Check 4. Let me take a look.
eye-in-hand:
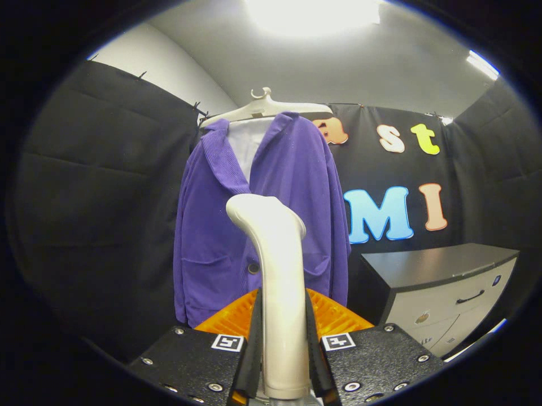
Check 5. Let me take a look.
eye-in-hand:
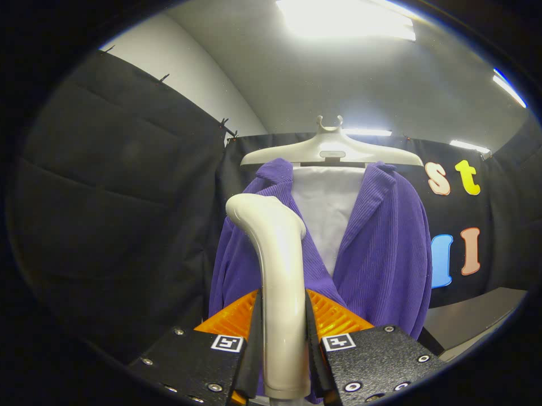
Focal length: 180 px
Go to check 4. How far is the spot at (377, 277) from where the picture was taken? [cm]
33.6 centimeters
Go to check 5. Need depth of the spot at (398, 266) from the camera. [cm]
19.6 centimeters
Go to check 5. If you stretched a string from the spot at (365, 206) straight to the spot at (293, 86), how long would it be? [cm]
242.3 centimeters
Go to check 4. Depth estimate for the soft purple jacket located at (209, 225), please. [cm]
36.3 centimeters
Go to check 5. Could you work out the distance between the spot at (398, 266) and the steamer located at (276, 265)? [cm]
19.2 centimeters
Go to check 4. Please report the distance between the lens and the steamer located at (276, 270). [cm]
12.0 centimeters
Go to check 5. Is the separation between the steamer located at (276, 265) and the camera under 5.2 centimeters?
No
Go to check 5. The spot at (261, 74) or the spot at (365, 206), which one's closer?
The spot at (365, 206)
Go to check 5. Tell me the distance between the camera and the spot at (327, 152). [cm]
31.8 centimeters
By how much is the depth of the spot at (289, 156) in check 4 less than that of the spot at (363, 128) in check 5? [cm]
218.7 centimeters
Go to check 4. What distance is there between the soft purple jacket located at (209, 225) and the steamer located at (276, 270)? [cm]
27.6 centimeters
